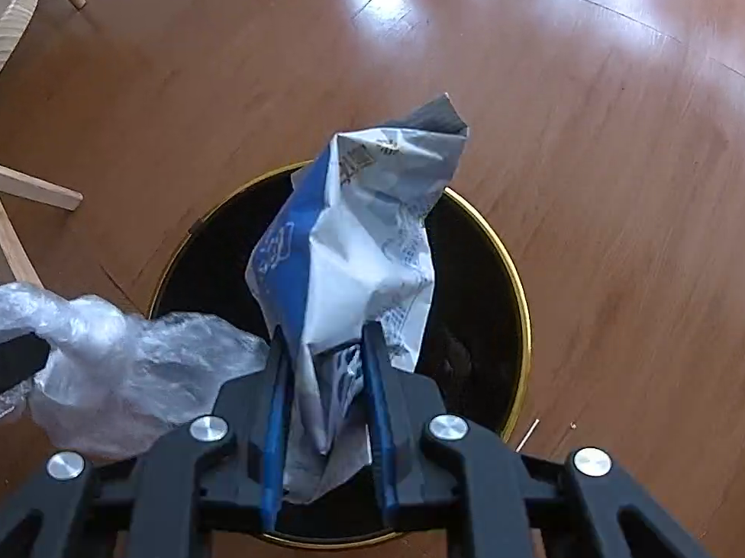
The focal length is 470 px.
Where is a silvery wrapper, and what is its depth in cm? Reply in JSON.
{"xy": [345, 255], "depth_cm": 11.5}
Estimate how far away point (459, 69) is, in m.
0.651
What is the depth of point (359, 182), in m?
0.125
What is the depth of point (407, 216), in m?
0.130
